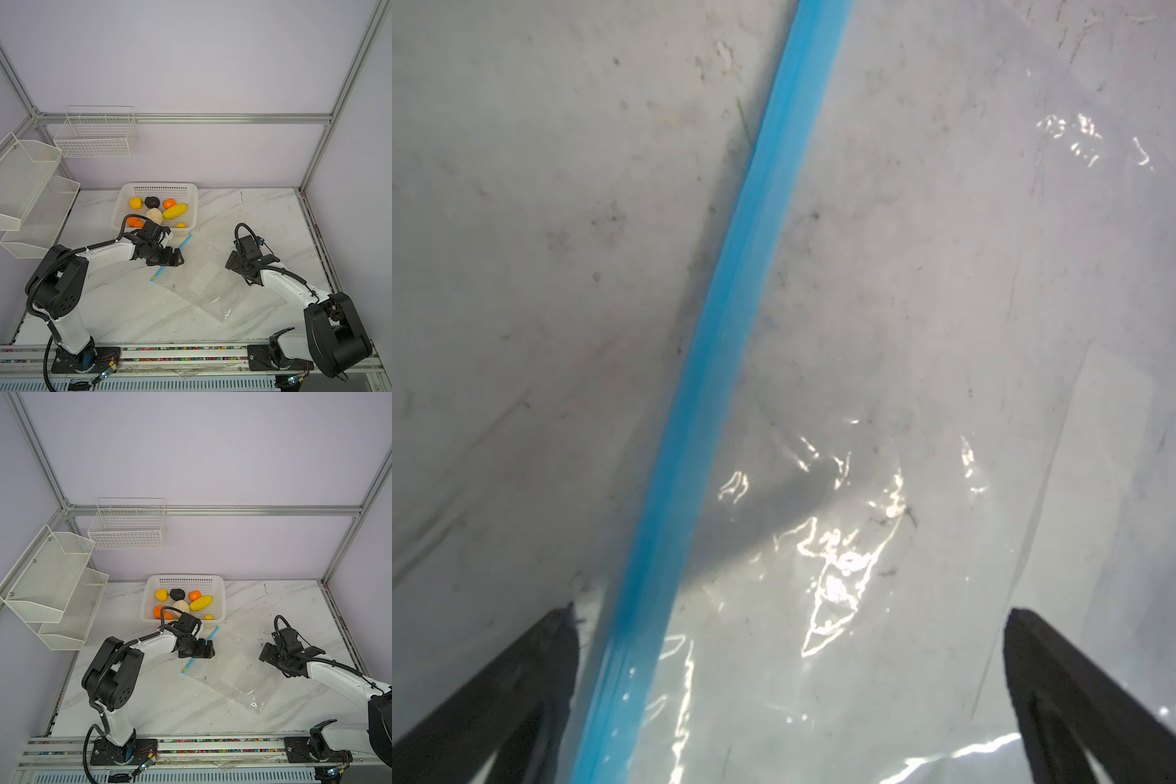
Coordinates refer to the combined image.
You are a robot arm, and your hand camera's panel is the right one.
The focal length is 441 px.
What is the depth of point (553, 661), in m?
0.085
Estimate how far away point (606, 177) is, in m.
0.089
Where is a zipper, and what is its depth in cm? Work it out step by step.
Position in the image: (717, 340)
Edge pixels: (679, 382), (730, 397)
Size in the image = sqrt((730 - 679)^2 + (397 - 382)^2) = 53 px
Physical size ≈ 1.2 cm
Depth = focal length * physical size / size in the image = 441 * 1.2 / 53 = 10.0 cm
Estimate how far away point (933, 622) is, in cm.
14.7
